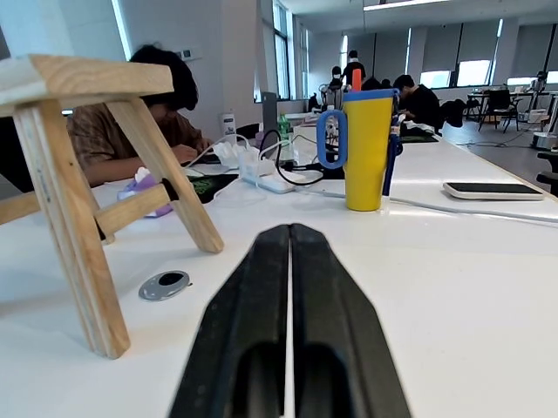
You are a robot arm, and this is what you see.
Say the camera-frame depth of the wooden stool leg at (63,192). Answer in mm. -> 205 millimetres.
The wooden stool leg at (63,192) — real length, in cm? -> 21.1 centimetres.
